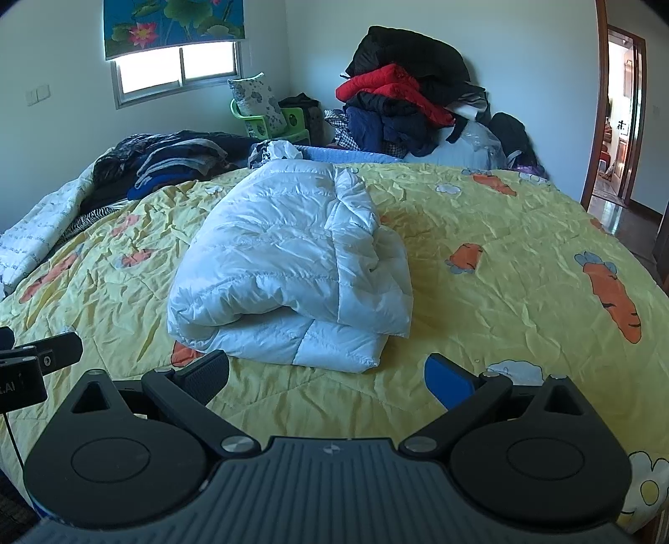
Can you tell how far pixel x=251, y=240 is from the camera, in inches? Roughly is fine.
Looks like 12 in.
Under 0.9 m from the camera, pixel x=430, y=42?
Nope.
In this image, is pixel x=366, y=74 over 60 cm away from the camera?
Yep.
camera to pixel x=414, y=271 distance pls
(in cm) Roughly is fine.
Its depth is about 43 cm.
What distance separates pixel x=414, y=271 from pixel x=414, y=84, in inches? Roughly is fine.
It comes to 58 in.
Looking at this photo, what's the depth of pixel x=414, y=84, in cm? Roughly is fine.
The camera is 140 cm from pixel x=414, y=84.
